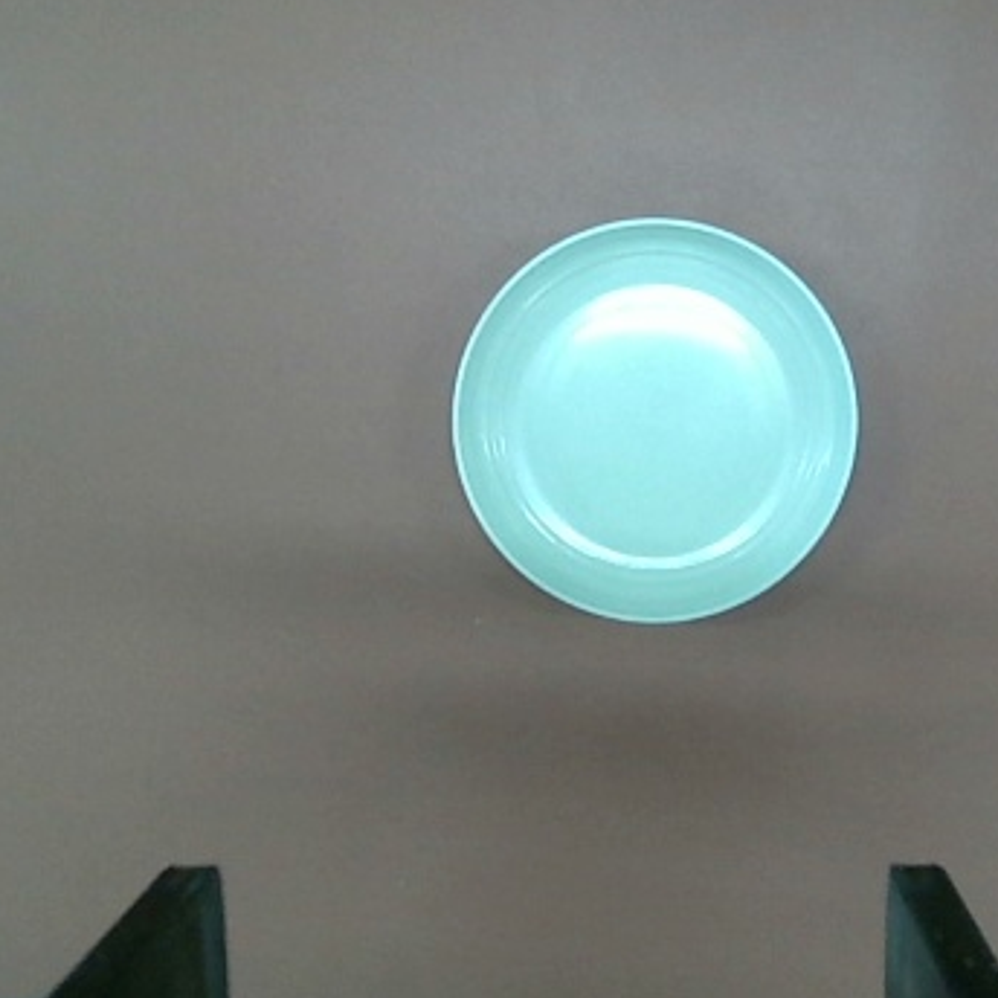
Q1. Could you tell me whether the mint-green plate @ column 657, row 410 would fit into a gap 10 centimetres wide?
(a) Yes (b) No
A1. b

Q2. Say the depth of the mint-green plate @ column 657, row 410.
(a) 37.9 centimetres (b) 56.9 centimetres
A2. b

